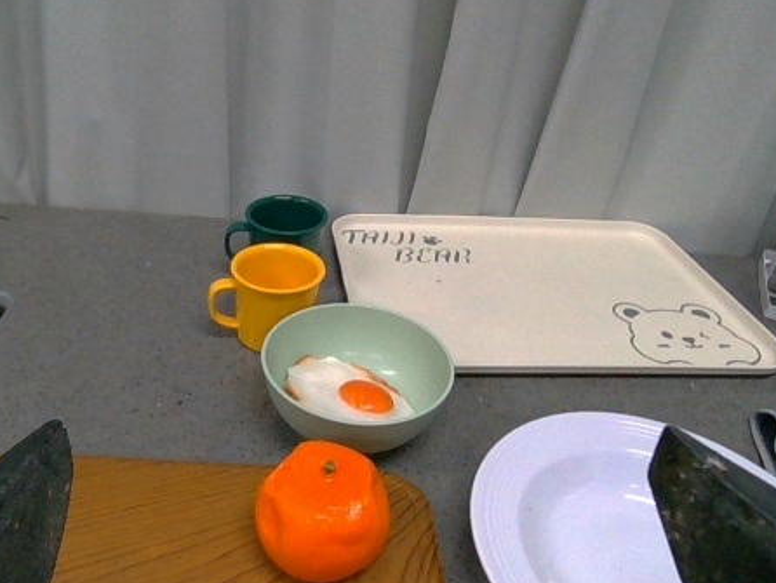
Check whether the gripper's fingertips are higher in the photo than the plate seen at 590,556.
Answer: yes
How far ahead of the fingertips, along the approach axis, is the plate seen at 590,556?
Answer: 20.9 cm
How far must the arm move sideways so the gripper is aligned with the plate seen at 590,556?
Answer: 17.0 cm to the right
